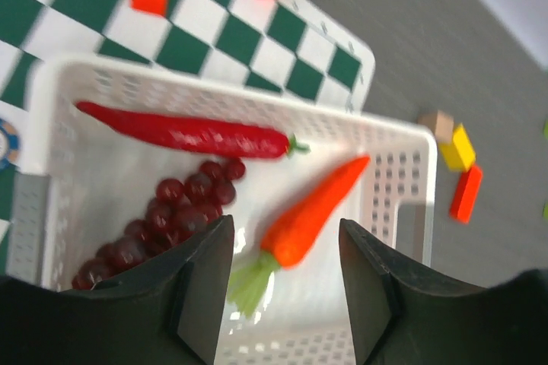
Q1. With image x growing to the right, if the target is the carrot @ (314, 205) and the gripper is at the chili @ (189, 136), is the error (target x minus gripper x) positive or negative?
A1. positive

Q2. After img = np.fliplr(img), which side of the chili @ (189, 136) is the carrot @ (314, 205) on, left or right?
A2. left

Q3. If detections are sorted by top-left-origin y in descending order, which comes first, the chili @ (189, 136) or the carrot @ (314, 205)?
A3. the carrot

